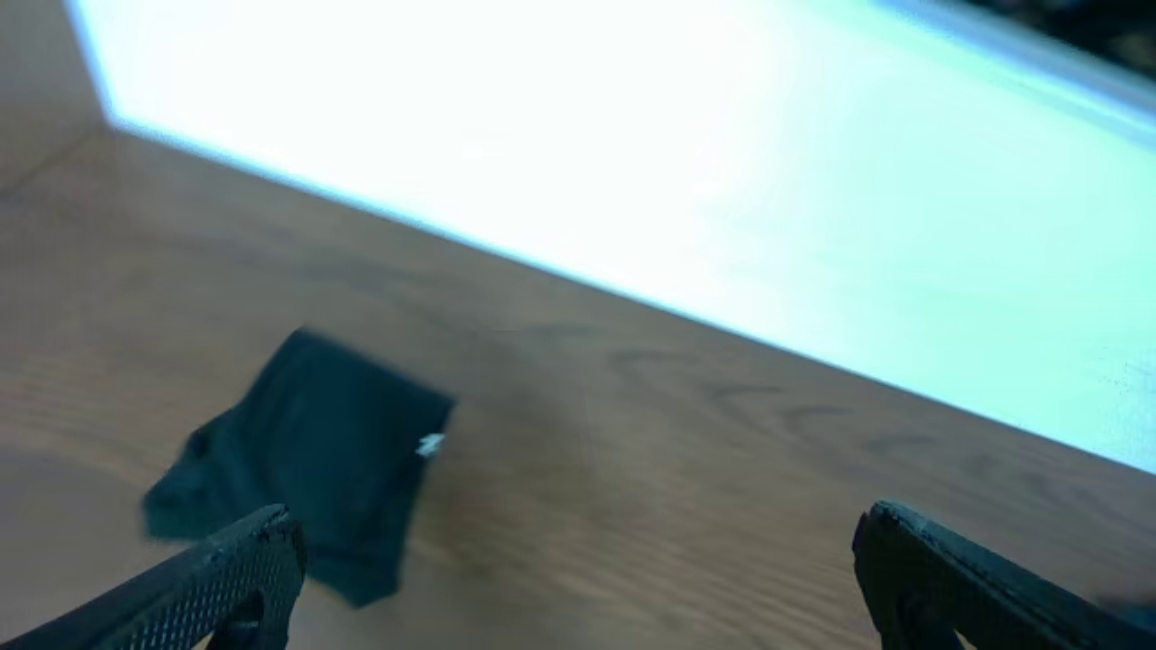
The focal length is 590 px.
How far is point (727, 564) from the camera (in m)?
0.52
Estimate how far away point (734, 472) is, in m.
0.59
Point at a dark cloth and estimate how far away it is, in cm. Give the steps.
Position in the image: (311, 448)
Edge pixels: (204, 424), (414, 497)
Span in pixels = √((414 - 204)² + (497 - 424)²) = 222 px
Physical span ≈ 16.9 cm
Depth = focal length × physical span / span in pixels = 590 × 16.9 / 222 = 44.9 cm
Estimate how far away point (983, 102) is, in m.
0.47
